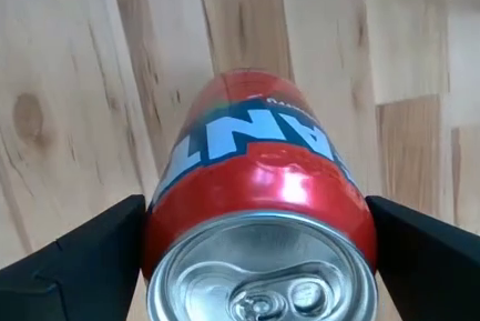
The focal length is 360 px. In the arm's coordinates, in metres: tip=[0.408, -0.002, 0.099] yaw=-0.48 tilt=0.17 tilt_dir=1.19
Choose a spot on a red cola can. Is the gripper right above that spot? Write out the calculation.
Red cola can: at (261, 231)
Where the gripper would land: (264, 209)
Error right in the image ≈ -0.002 m
Error up in the image ≈ 0.007 m, after correcting for the viewing angle (in raw pixels, the point is below the landing spot)
Image right, in the arm's axes = (cos(yaw), sin(yaw)) = (cos(-0.48), sin(-0.48)) = (0.887, -0.462)
Image up, in the arm's axes = (-sin(yaw), cos(yaw)) = (0.462, 0.887)
Move = error right × image right + error up × image up = -0.002 × (0.887, -0.462) + 0.007 × (0.462, 0.887) = (0.001, 0.007) m
Target = tip + move = (0.408, -0.002) + (0.001, 0.007) = (0.409, 0.005) m
Distance to move = √(0.001² + 0.007²) = 0.007 m
Lined up (within 0.02 m)? 0.007 < 0.02, so yes
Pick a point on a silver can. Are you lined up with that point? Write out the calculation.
Silver can: at (263, 281)
Where the gripper would land: (264, 209)
Error right in the image ≈ -0.002 m
Error up in the image ≈ -0.007 m
Image right, in the arm's axes = (cos(yaw), sin(yaw)) = (cos(-0.48), sin(-0.48)) = (0.887, -0.462)
Image up, in the arm's axes = (-sin(yaw), cos(yaw)) = (0.462, 0.887)
Move = error right × image right + error up × image up = -0.002 × (0.887, -0.462) + (-0.007) × (0.462, 0.887) = (-0.005, -0.005) m
Target = tip + move = (0.408, -0.002) + (-0.005, -0.005) = (0.403, -0.007) m
Distance to move = √((-0.005)² + (-0.005)²) = 0.007 m
Lined up (within 0.02 m)? 0.007 < 0.02, so yes
